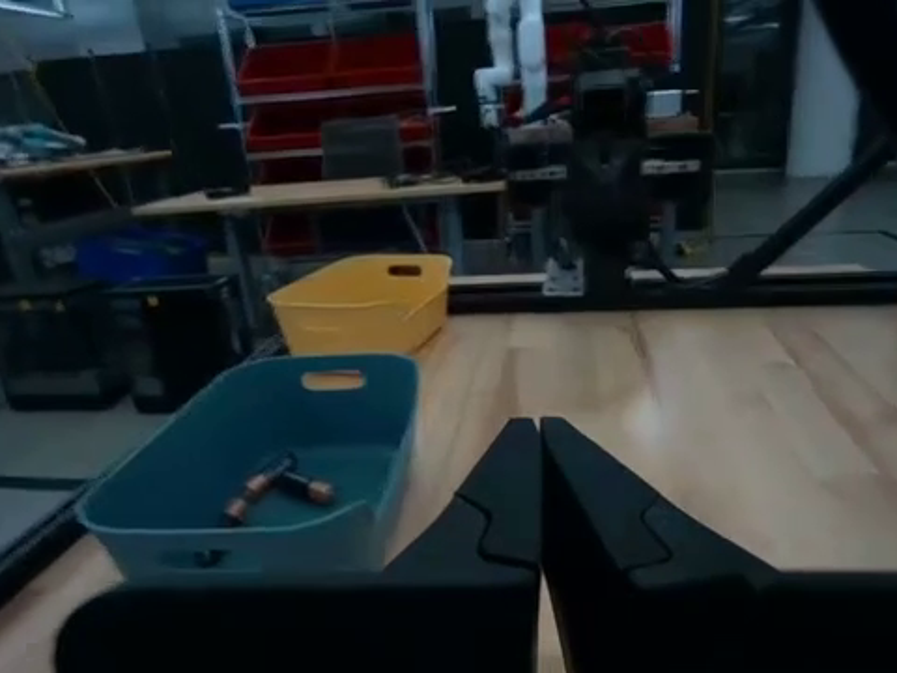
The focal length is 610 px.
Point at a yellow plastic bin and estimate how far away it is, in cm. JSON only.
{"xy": [365, 307], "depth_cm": 56.6}
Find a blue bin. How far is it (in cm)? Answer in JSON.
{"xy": [128, 255], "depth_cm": 307.1}
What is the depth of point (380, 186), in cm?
303.9
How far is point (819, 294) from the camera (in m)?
0.701
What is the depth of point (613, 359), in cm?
60.0
